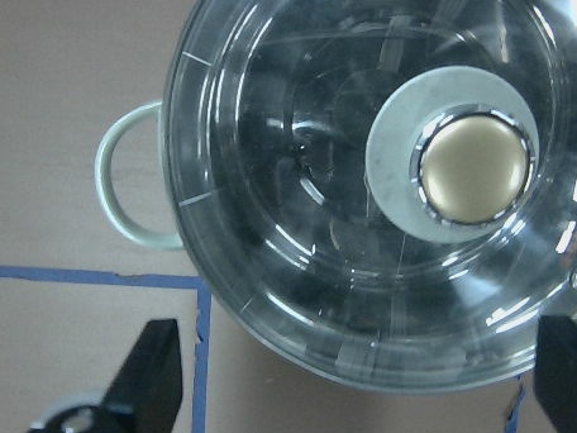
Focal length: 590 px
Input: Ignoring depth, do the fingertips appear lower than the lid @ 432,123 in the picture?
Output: yes
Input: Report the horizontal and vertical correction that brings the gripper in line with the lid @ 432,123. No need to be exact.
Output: 3 cm to the right, 5 cm up
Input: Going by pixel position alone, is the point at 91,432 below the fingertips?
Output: yes
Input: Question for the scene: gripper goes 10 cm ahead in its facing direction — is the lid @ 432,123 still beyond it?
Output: no
